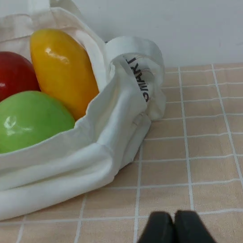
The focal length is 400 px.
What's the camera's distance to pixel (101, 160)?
approximately 318 millimeters
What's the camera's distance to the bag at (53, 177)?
approximately 323 millimeters
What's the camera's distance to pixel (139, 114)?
approximately 364 millimeters
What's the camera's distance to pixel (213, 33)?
approximately 545 millimeters
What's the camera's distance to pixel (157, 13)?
approximately 534 millimeters
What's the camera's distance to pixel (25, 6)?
approximately 532 millimeters
